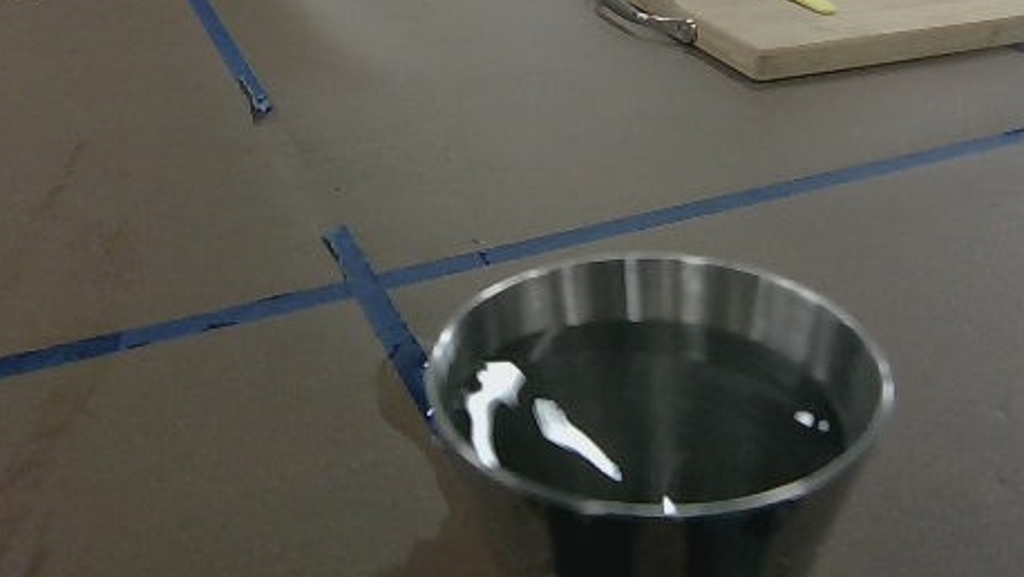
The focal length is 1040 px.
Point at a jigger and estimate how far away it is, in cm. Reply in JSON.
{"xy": [633, 405], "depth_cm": 21.4}
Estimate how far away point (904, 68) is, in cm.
54.7
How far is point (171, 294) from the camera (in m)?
0.34
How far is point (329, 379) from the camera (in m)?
0.30
